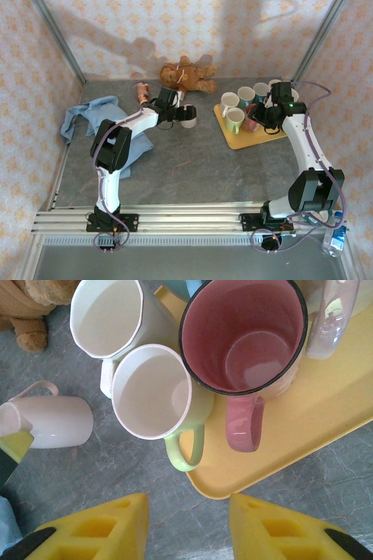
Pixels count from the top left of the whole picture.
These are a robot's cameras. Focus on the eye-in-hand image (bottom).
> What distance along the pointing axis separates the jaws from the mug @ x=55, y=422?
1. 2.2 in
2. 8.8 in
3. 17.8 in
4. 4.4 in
2.
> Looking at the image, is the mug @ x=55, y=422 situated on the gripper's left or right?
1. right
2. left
2.
